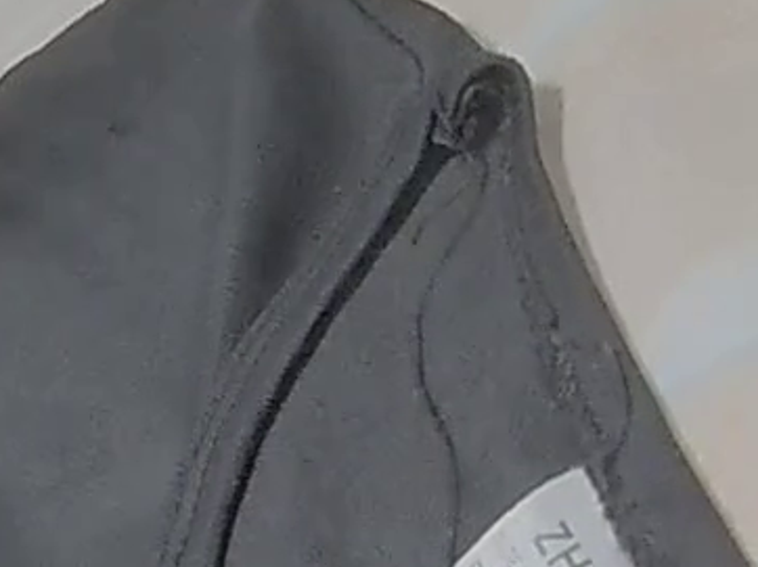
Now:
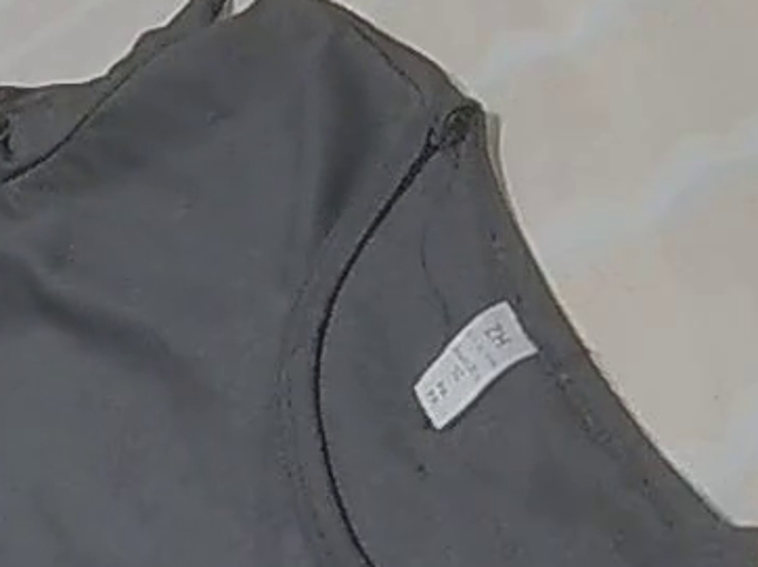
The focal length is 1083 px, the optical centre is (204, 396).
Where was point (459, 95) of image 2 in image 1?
[486, 55]
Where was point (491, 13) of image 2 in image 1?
out of view
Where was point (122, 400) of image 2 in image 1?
out of view
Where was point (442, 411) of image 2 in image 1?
out of view
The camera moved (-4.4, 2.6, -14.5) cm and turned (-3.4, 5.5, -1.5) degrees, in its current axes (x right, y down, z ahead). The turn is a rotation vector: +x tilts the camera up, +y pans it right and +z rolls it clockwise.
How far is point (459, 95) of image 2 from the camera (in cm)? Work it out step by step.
Same point in image 1: (486, 55)
Lens distortion: too large to triangulate
Estimated depth ≈ 32.3 cm
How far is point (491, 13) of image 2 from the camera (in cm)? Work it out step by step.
Same point in image 1: out of view, so can't triangulate
Estimated depth ≈ 34.3 cm
